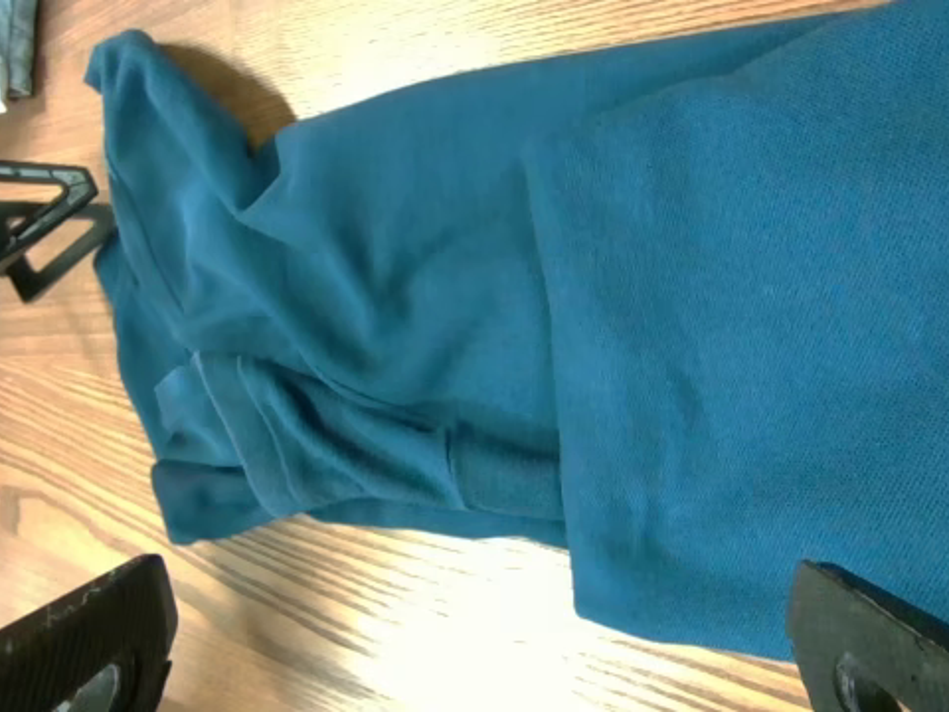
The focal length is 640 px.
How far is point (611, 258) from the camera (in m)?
0.22
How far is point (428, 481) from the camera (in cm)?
26.4
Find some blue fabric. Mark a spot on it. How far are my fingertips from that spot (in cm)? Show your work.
Where the fingertips would meet: at (492, 590), depth ≈ 9.5 cm
Blue fabric: at (611, 303), depth ≈ 21.9 cm
Ahead = object depth - fingertip depth = 21.9 - 9.5 = 12.4 cm
Right of the fingertips ≈ 4.0 cm
Down from the fingertips ≈ -5.2 cm
Straight-line distance = sqrt(ahead^2 + right^2 + down^2) = sqrt(12.4^2 + 4.0^2 + (-5.2)^2) = 14.0 cm
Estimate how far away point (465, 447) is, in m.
0.26
